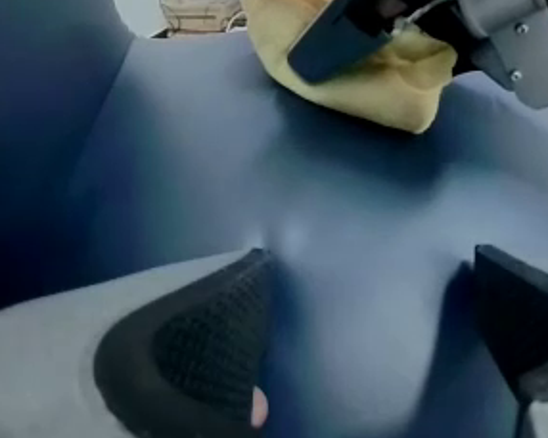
depth of the spot at pixel x=545, y=35:
66 mm.
the yellow cloth at pixel x=382, y=88 or the spot at pixel x=478, y=54 nearer camera:
The spot at pixel x=478, y=54.
3D dist the spot at pixel x=330, y=213 to the spot at pixel x=265, y=318:
58 mm.
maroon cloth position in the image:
Maroon cloth not visible.
